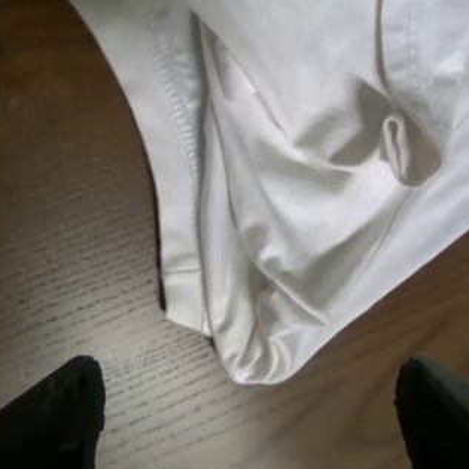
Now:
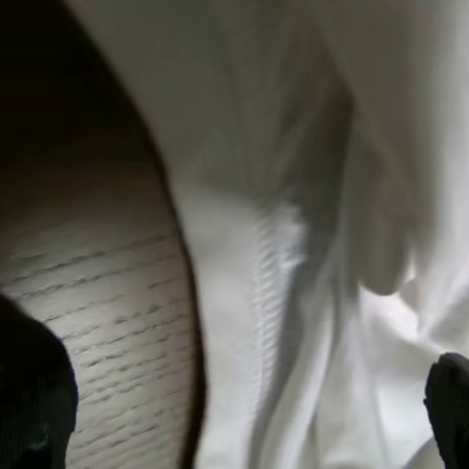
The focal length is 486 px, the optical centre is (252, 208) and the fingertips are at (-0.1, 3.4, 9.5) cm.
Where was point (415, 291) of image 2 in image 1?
[270, 112]
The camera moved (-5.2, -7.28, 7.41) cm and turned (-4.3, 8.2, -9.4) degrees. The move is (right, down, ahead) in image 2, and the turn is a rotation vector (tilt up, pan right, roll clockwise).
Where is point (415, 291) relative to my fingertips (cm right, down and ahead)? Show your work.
In image 1: (270, 112)
Lens distortion: small
With the camera's turn undone = (270, 112) rotated by (4.3, -8.2, 9.4) degrees = (219, 72)
Shift in y = 72 - 291 = -219 px
Pixels from centre = 72 - 208 = -136 px
Depth = (focal length * move down - pixels from centre * move ahead) / shift = (486 * (-7.28) - (-136) * 7.41) / (-219) = (-3538.08 - (-1007.76)) / (-219) = -2530.32 / (-219) = 11.6 cm
Right of the camera = (x - centre x) * depth / focal length = (415 - 252) * 11.6 / 486 = 3.9 cm
Down from the camera = (y - centre y) * depth / focal length = (291 - 208) * 11.6 / 486 = 2.0 cm
Offset = (right, down, depth) - fingertips = (3.9, 2.0, 11.6) - (-0.1, 3.4, 9.5) = (4.0, -1.4, 2.1) cm
Between the fingers? no
